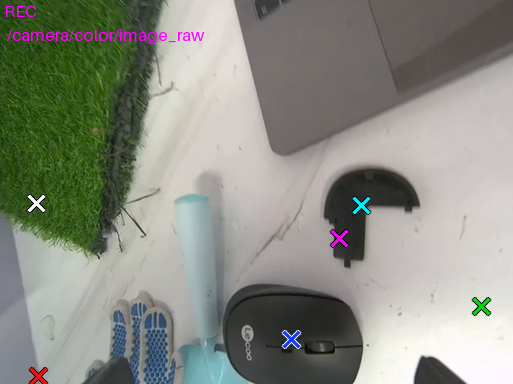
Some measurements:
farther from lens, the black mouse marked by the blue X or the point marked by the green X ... The black mouse marked by the blue X
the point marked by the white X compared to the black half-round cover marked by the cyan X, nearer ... The black half-round cover marked by the cyan X
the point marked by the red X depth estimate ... 41.1cm
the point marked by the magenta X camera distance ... 17.9cm
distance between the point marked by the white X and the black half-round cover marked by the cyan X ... 36.7cm
